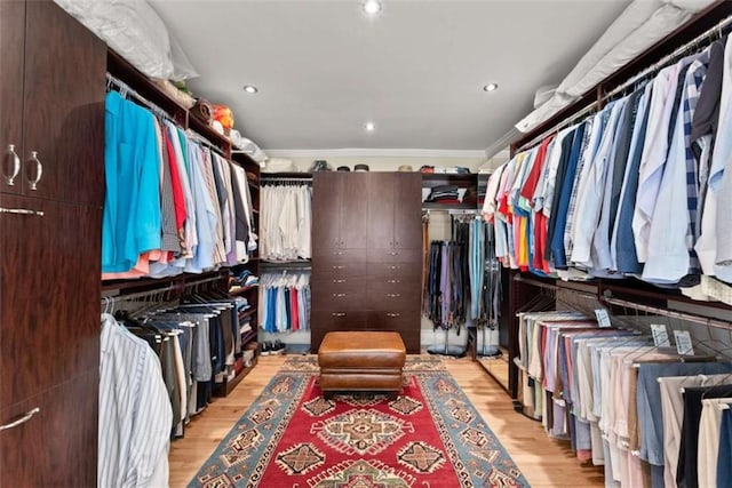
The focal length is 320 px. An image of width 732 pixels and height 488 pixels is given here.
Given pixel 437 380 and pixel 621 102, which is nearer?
pixel 621 102

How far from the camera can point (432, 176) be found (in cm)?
366

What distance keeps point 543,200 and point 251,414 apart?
2439 mm

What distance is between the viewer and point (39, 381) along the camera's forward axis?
1.04 meters

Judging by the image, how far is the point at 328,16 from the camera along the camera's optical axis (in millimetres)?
1682

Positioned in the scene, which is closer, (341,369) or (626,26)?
(626,26)

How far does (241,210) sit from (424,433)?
6.82ft

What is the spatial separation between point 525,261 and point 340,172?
2.18m

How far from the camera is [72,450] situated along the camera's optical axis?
1.16 m

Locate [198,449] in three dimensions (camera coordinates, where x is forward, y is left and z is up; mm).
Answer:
(1947, 1021, -1255)

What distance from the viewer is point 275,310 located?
3643 millimetres

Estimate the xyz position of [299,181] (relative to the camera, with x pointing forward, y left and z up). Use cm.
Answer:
(377, 79, 74)

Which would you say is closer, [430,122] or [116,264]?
[116,264]

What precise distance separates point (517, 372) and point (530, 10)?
2.43 meters

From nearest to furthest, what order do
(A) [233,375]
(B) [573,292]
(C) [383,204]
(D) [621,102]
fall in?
(D) [621,102]
(B) [573,292]
(A) [233,375]
(C) [383,204]

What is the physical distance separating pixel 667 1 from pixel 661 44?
0.58 ft

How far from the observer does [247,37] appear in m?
1.84

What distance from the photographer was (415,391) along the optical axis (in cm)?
270

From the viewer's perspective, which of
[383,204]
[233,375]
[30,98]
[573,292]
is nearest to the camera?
[30,98]

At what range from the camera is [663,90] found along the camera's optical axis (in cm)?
117

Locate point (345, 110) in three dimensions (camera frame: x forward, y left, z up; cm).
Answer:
(281, 18, 118)

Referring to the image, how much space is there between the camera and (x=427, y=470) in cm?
175

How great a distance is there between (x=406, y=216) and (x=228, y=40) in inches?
89.0
